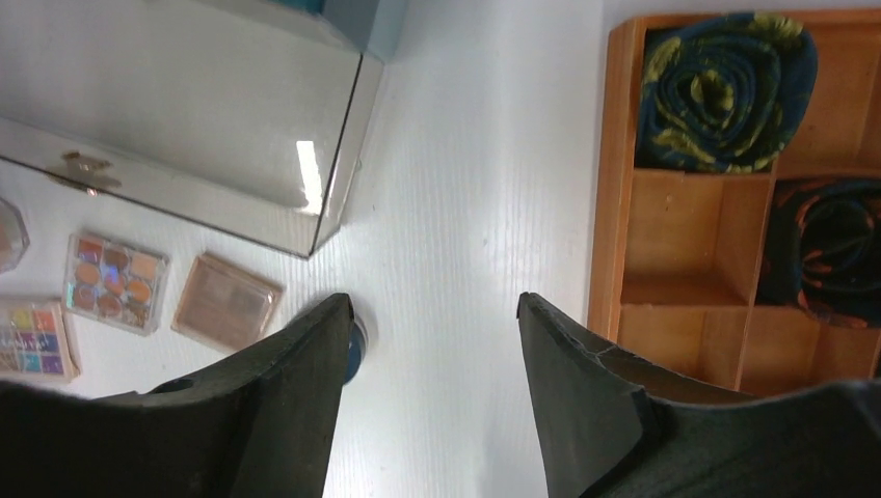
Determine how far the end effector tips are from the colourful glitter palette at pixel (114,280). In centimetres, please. 31.6 cm.
